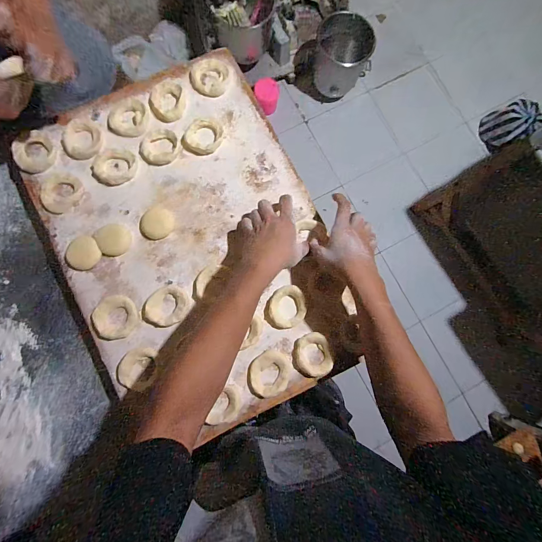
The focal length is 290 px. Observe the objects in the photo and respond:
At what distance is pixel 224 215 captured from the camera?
0.493 meters

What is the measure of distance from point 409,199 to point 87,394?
5.043 feet

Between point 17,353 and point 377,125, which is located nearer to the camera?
point 17,353

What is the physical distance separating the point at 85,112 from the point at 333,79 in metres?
1.360

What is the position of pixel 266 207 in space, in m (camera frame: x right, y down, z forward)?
(-0.007, -0.099, 0.447)

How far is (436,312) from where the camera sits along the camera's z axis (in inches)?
61.85

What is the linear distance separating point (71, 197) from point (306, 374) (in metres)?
0.484

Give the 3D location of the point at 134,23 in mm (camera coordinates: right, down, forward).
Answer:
(-658, -1192, 1387)

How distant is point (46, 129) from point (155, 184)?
21.3 centimetres

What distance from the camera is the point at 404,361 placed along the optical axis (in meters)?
0.393

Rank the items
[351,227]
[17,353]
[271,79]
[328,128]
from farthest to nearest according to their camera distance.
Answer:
[328,128], [271,79], [17,353], [351,227]

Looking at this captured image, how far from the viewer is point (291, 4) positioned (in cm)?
144.4

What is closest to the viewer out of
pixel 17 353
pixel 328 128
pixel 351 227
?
pixel 351 227

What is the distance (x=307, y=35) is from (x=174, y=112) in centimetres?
148.9

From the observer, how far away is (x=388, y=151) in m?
1.591

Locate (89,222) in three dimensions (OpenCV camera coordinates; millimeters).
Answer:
(-299, -80, 476)

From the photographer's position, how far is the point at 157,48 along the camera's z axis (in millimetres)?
1473

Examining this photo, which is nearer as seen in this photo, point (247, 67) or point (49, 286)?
point (49, 286)

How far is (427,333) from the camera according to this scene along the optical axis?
5.094 ft

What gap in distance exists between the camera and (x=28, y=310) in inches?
19.64

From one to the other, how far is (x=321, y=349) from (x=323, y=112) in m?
1.488

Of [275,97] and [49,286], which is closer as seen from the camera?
[49,286]

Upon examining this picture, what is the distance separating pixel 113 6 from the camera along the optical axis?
4.326ft
